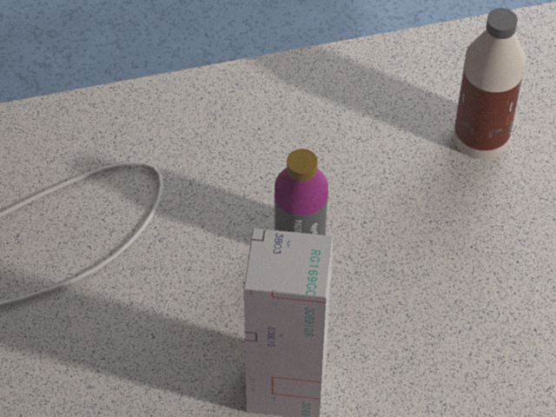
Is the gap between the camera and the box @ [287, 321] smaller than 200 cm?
Yep
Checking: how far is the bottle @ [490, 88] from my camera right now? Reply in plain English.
Its depth is about 155 cm.
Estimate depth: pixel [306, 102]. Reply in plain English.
169 cm or so.
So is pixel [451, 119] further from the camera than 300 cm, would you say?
Nope
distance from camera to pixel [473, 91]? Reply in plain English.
Maybe 157 cm.
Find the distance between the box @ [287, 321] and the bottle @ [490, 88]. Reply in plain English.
I get 38 cm.
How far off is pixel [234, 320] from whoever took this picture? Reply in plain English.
Roughly 153 cm from the viewpoint.
